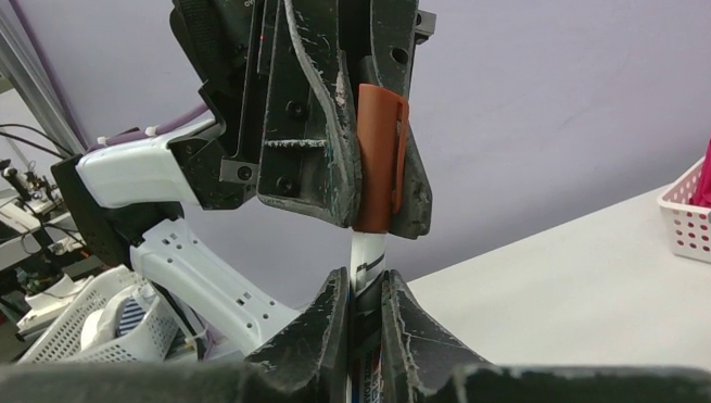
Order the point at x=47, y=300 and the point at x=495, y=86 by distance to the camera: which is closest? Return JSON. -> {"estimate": "point at x=495, y=86"}
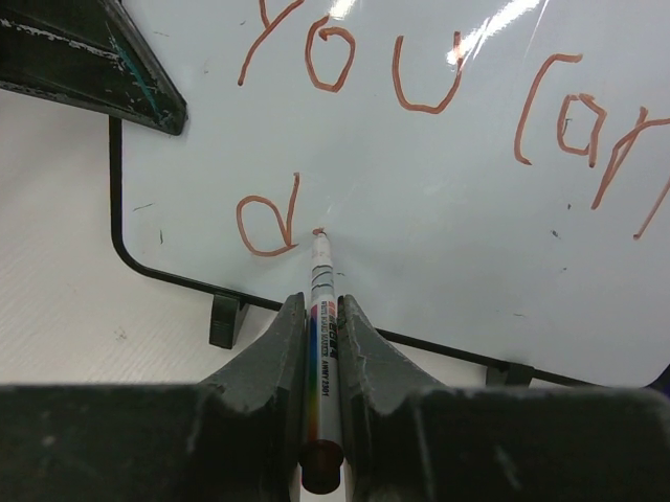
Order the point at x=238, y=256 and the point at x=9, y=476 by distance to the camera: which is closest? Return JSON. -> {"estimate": "point at x=9, y=476"}
